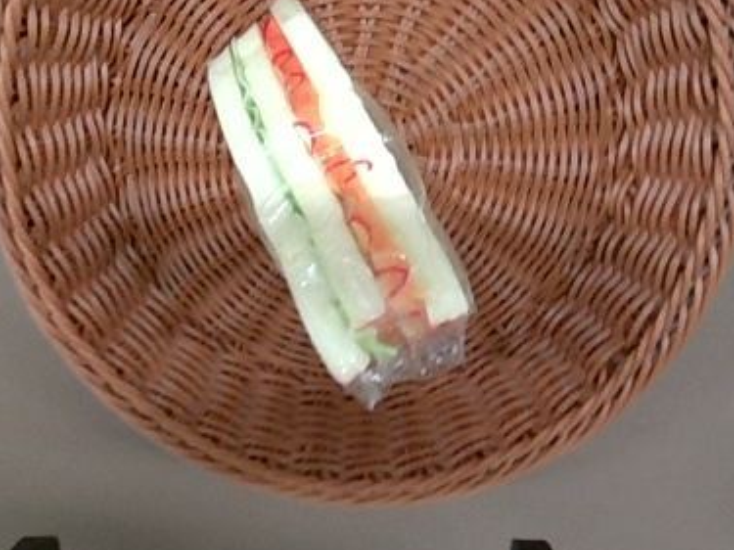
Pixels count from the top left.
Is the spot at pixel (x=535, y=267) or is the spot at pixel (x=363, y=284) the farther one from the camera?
spot at pixel (x=535, y=267)
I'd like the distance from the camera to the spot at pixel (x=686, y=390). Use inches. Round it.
14
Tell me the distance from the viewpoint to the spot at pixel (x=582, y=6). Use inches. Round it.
12
